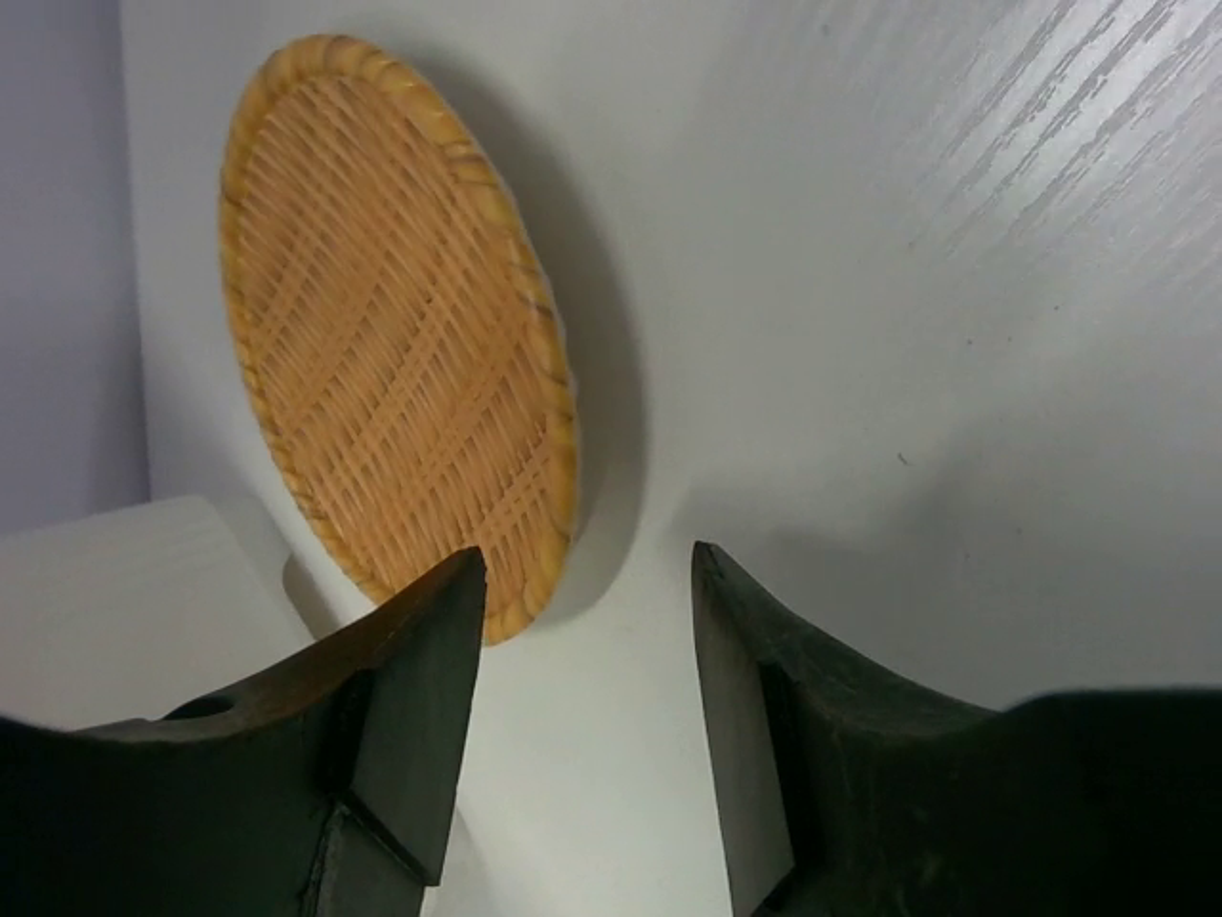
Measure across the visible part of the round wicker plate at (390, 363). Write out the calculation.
Actual span ≈ 16.8 cm
Edges: (308, 37), (490, 644)
Span in pixels = √((490 - 308)² + (644 - 37)²) = 634 px
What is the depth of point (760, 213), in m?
0.145
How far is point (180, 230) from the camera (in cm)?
34.3
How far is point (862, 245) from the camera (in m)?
0.134
